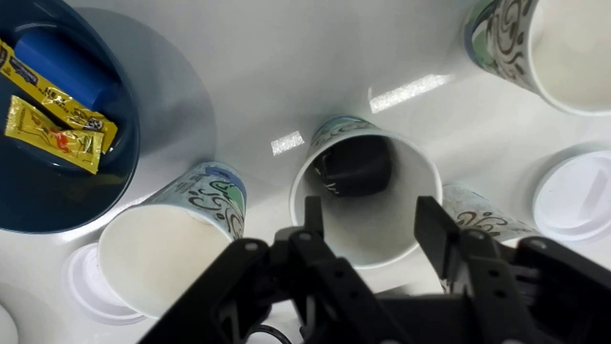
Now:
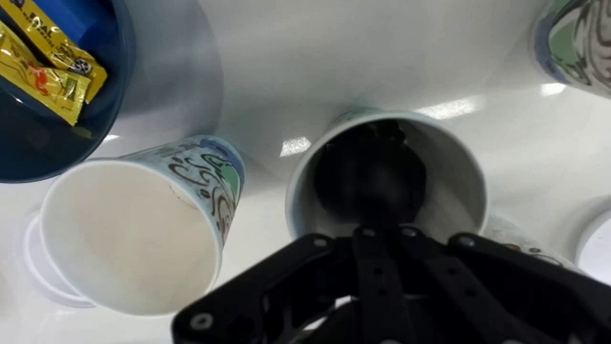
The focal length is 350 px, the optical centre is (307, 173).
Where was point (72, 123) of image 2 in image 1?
[94, 172]
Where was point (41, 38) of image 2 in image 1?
[57, 107]
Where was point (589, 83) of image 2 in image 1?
[504, 78]
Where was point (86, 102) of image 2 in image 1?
[103, 153]
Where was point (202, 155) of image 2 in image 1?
[210, 183]
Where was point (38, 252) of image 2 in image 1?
[83, 283]
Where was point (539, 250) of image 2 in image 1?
[491, 213]
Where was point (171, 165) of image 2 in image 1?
[190, 199]
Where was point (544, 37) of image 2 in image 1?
[469, 40]
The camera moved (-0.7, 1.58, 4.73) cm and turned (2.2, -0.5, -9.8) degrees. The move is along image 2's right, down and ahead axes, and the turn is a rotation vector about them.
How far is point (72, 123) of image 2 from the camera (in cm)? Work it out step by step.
Match in image 1: (94, 172)
Lens distortion: small
Without the rotation = (94, 172) rotated by (-2.2, 0.5, 9.8) degrees = (101, 150)
Disparity in x = 101 − 72 = 29 px
Pixels from centre = 101 − 307 = -206 px
Depth = (focal length × move right − pixels from centre × move ahead) / disparity = (350 × (-0.7) − (-206) × 4.73) / 29 = (-245 − (-974.38)) / 29 = 729.38 / 29 = 25.2 cm
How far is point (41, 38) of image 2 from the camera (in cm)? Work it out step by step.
Match in image 1: (57, 107)
Lens distortion: small
Without the rotation = (57, 107) rotated by (-2.2, 0.5, 9.8) degrees = (77, 81)
Disparity in y = 81 − 38 = 43 px
Pixels from centre = 81 − 173 = -92 px
Depth = (focal length × move down − pixels from centre × move ahead) / disparity = (350 × 1.58 − (-92) × 4.73) / 43 = (553 − (-435.16)) / 43 = 988.16 / 43 = 23.0 cm
